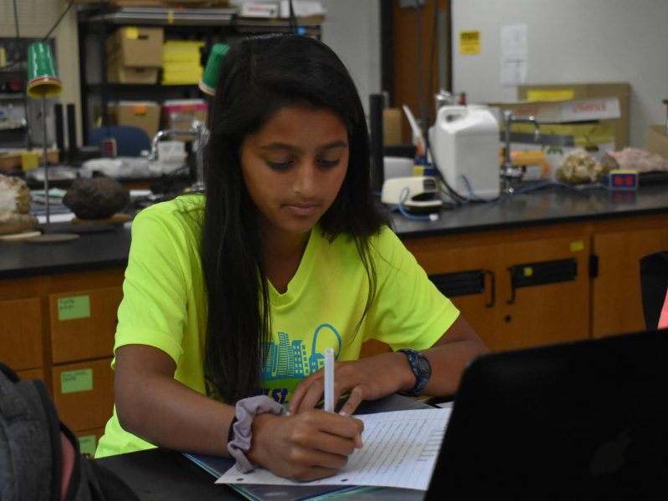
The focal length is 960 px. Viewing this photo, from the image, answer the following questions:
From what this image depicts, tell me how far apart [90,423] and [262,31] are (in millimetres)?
4517

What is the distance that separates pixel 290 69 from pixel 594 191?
234 cm

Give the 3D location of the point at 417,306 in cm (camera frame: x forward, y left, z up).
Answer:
(146, -13, -9)

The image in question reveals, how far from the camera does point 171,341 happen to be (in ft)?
3.99

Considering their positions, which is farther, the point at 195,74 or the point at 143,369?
the point at 195,74

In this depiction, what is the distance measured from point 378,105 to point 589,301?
903mm

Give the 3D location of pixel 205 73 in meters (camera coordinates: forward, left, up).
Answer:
(2.66, 0.35, 0.49)

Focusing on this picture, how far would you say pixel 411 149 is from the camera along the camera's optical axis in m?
4.05

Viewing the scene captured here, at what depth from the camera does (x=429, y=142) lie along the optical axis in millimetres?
3194

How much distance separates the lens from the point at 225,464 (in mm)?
1029

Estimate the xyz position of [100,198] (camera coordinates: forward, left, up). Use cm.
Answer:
(269, 65, 15)

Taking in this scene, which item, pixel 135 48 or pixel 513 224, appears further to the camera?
pixel 135 48

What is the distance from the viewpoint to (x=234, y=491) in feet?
3.15

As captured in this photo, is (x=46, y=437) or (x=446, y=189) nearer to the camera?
(x=46, y=437)

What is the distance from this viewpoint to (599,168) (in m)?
3.52

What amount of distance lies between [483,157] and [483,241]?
495 millimetres

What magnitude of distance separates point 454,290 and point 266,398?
1694mm

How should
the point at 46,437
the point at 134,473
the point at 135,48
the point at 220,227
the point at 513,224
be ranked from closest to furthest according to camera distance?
the point at 46,437 → the point at 134,473 → the point at 220,227 → the point at 513,224 → the point at 135,48

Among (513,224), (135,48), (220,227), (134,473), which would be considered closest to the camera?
(134,473)

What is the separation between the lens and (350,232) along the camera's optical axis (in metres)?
1.44

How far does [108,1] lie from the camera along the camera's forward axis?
5.91 meters

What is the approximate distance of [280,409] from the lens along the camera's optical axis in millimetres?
1033

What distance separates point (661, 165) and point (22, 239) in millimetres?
2348
